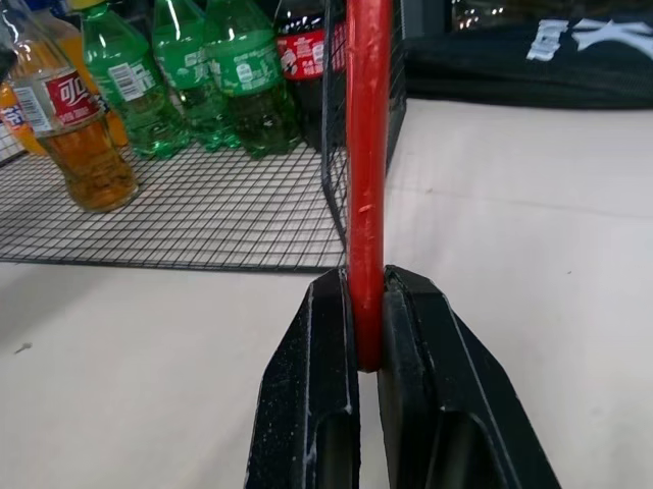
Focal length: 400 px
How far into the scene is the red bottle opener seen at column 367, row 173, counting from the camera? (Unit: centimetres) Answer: Approximately 7.5 centimetres
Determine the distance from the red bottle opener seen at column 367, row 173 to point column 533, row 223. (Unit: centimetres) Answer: Approximately 19.7 centimetres
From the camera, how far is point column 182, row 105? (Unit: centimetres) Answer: Approximately 36.6 centimetres
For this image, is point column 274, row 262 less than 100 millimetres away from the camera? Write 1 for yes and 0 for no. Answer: 0
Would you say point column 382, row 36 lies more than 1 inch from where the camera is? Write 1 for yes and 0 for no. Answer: 1
